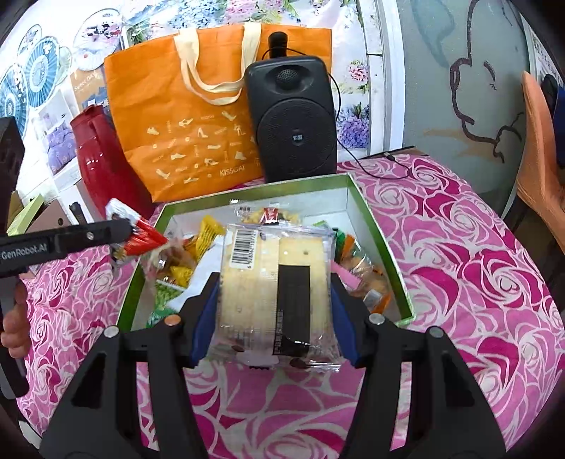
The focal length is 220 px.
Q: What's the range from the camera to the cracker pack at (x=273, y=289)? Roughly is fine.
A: It's roughly 10 cm from the lens.
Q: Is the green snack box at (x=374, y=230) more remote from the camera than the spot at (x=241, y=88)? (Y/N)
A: N.
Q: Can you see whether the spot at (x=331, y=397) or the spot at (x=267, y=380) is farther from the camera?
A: The spot at (x=267, y=380) is further.
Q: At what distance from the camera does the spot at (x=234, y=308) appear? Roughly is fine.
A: Depth: 10 cm.
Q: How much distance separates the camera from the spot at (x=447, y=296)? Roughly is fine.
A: I'd say 19 cm.
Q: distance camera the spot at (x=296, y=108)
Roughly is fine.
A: Estimated at 27 cm.
